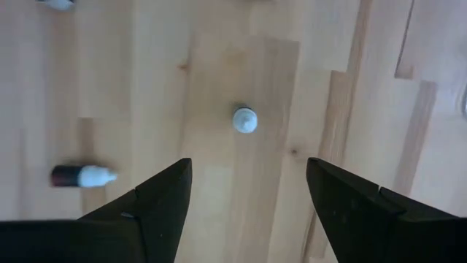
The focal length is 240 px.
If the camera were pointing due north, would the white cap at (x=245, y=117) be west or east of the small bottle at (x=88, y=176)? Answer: east
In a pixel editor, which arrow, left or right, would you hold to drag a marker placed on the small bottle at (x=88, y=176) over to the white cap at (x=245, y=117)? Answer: right
